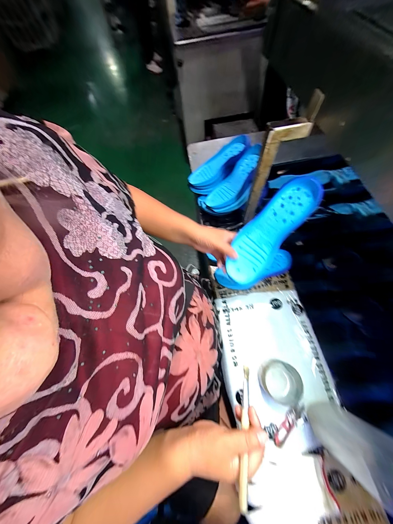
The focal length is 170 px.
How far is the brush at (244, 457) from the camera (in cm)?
25.0
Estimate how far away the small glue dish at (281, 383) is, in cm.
39.6
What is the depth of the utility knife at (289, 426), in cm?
38.3
